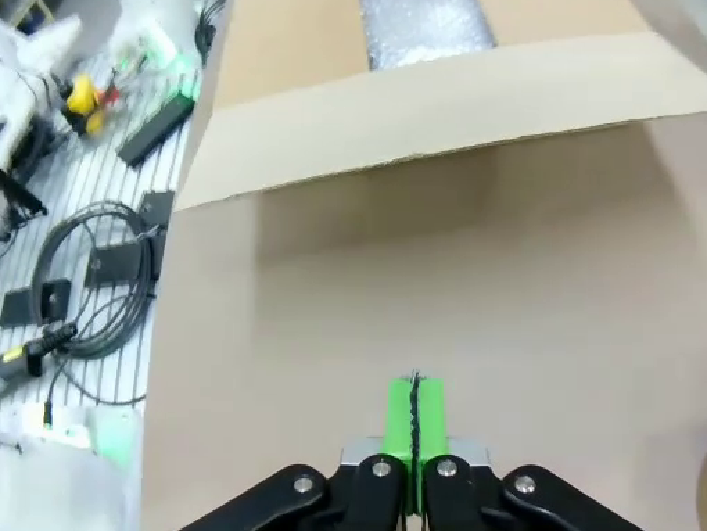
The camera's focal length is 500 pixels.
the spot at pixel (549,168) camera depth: 0.394m
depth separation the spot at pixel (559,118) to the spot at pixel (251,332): 0.140m
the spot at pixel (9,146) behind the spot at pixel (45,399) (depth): 0.216m
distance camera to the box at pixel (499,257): 0.369m
